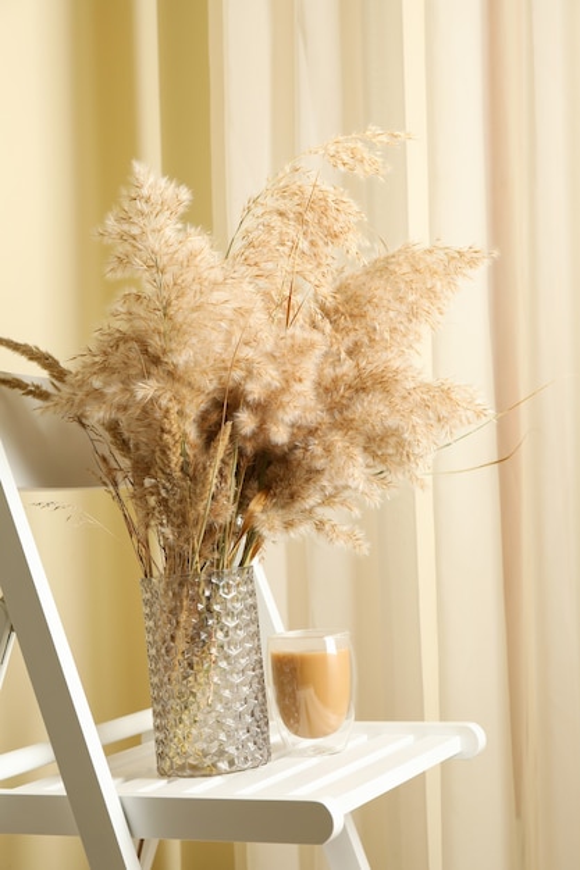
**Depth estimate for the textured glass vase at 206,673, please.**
Around 1.700 meters.

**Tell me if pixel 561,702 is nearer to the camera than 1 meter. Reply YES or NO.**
NO.

